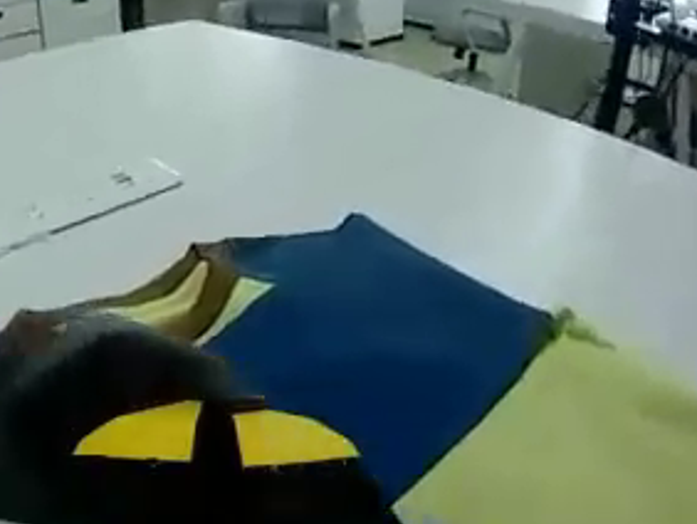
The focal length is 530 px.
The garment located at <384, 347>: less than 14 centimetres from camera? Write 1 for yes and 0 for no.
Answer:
0
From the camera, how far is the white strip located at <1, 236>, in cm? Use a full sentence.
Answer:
The white strip located at <1, 236> lies at roughly 30.0 centimetres from the camera.
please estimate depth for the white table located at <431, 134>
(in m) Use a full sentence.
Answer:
In this image, the depth of the white table located at <431, 134> is roughly 0.515 metres.
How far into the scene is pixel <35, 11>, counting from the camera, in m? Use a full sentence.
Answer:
Relative to the camera, pixel <35, 11> sits at a depth of 1.671 metres.
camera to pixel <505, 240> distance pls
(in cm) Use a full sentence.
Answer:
Looking through the camera, pixel <505, 240> is about 36.0 centimetres away.
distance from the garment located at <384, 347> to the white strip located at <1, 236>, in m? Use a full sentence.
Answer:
The white strip located at <1, 236> lies at a distance from the garment located at <384, 347> of about 0.263 metres.
